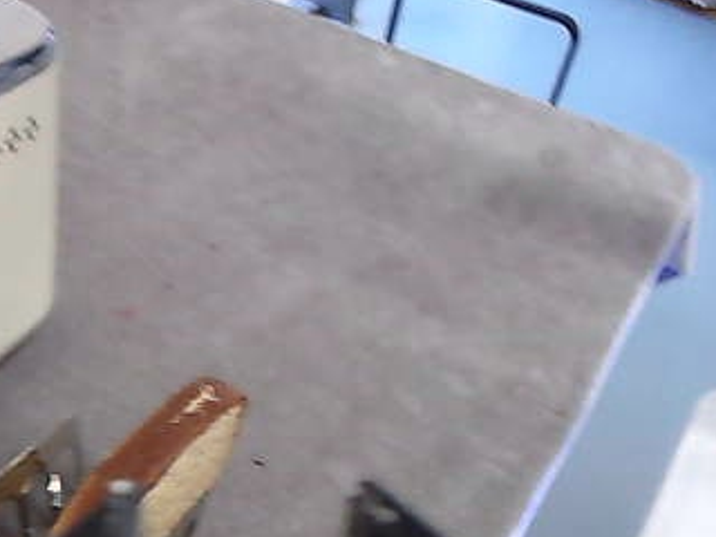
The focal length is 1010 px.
Report the depth value at the rack seen at <12, 524>. 44.7 centimetres
Of the surface at <146, 390> and the bread seen at <171, 470>, which one is farther from the camera? The surface at <146, 390>
Distance from camera: which is greater, the surface at <184, 142> or the surface at <23, 148>? The surface at <184, 142>
How much further from the camera does the surface at <146, 124> appear to be than the surface at <426, 343>? 14.1 centimetres
The surface at <146, 392> and the surface at <580, 151>: how much farther off is the second one? 31.6 centimetres
What's the 3D distance the rack seen at <12, 524> to the bread seen at <171, 470>? 16.1 centimetres
Could you work out the distance between the surface at <146, 390> and the surface at <146, 124>? 28.9 centimetres
